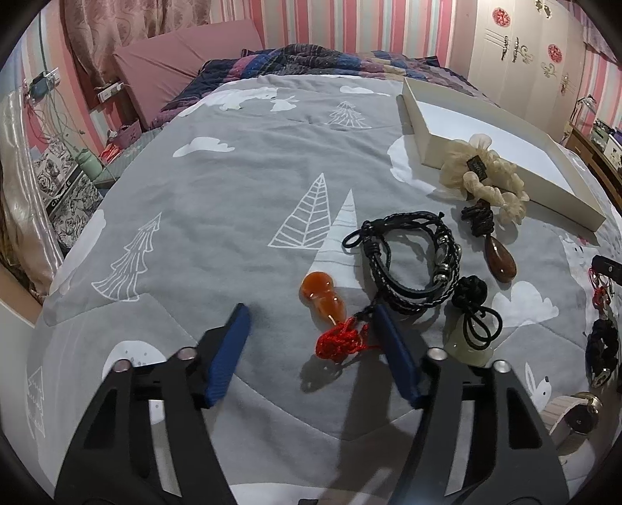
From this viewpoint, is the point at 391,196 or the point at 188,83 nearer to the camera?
the point at 391,196

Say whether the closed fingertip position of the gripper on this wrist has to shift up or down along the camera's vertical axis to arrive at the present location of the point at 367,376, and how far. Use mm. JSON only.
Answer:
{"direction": "down", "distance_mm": 28}

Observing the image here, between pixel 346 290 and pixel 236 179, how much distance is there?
0.420 ft

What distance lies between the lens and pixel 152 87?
92.9 cm

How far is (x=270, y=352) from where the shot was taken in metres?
0.111

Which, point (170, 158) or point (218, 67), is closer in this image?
point (170, 158)

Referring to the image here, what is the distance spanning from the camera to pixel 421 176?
19.0 cm

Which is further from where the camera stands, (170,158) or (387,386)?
(170,158)

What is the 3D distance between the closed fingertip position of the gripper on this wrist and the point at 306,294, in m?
0.011

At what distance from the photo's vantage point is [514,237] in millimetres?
149

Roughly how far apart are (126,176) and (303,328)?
26.4cm

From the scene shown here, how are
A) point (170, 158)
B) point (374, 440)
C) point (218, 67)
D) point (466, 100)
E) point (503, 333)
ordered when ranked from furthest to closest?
1. point (218, 67)
2. point (466, 100)
3. point (170, 158)
4. point (503, 333)
5. point (374, 440)

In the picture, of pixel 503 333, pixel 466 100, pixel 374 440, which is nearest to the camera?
pixel 374 440

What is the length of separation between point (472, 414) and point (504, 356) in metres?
0.041

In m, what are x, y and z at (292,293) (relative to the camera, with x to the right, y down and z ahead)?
(-0.010, 0.025, 0.130)

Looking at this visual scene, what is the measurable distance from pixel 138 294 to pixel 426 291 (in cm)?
17.5

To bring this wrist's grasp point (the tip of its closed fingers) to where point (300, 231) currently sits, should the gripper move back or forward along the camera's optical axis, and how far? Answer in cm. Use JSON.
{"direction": "forward", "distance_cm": 2.4}

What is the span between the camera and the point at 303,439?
0.085 m

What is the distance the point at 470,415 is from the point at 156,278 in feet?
0.673

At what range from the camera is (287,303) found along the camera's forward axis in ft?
0.414

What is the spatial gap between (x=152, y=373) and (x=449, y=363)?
0.101 m

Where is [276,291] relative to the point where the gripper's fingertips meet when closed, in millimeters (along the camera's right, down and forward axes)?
(-18, -11, 0)

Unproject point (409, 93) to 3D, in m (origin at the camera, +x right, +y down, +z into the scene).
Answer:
(0.138, -0.216, 0.264)

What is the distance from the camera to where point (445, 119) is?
0.277m

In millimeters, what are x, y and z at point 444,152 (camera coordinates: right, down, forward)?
(122, -87, 183)

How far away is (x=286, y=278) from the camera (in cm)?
13.5

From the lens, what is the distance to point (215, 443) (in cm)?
8.1
